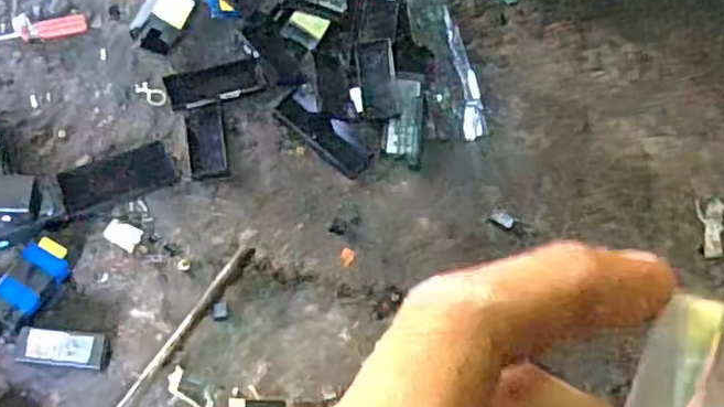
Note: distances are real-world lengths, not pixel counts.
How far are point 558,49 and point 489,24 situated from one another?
96 mm

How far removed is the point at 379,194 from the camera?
865 mm

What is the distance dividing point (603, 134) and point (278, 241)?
17.29 inches

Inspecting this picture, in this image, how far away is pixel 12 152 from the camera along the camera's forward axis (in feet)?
2.564

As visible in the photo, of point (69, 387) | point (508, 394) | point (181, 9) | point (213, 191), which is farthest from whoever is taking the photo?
point (181, 9)

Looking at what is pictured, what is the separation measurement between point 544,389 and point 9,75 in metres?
0.851

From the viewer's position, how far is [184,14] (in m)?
0.918

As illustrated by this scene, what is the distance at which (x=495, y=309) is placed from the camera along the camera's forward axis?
0.133 meters

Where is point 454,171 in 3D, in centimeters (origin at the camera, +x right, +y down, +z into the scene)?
(10.8, -4.0, 90.2)

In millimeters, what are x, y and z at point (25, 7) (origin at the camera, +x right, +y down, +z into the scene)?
(-445, -260, 898)

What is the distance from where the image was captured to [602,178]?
3.040 ft

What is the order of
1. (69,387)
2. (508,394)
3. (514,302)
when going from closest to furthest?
1. (514,302)
2. (508,394)
3. (69,387)

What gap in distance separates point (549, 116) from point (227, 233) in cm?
43.9

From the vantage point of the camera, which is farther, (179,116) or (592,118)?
(592,118)

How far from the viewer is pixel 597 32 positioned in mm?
1066

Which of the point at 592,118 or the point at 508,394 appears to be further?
the point at 592,118

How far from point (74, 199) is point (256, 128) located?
22.9cm

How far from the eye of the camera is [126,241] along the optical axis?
774 mm

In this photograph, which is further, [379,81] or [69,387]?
[379,81]

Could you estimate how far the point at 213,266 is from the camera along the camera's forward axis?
78.3 cm

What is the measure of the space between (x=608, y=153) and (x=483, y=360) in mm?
865

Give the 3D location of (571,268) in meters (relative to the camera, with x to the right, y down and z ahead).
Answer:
(0.038, 0.011, 0.143)

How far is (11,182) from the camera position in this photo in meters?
0.755
